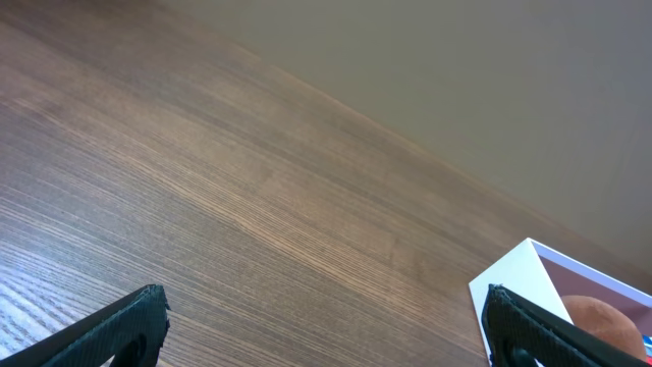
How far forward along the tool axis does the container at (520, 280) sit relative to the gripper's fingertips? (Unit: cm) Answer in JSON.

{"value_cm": 17.4}

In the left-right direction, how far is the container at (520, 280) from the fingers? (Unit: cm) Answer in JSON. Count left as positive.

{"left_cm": -18.8}

